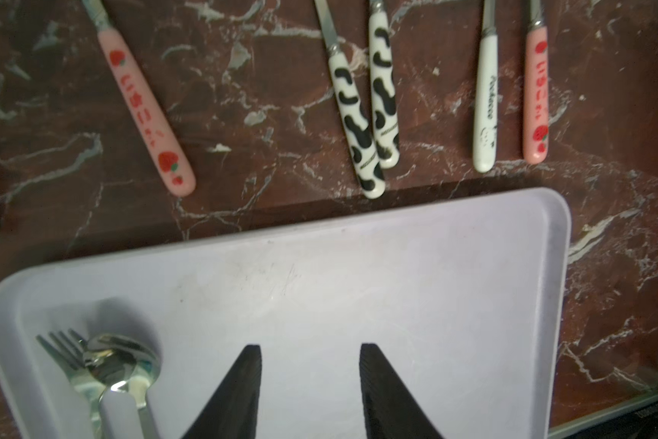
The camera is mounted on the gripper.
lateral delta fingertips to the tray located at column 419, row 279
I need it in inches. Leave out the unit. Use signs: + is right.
3.2
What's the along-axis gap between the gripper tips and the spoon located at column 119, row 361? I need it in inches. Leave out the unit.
1.2
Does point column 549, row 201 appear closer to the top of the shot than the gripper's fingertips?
yes
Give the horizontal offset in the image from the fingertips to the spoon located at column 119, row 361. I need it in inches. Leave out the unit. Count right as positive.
-4.2
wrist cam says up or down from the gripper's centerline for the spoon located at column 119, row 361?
down
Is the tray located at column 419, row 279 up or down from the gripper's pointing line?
down
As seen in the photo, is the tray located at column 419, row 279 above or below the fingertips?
above
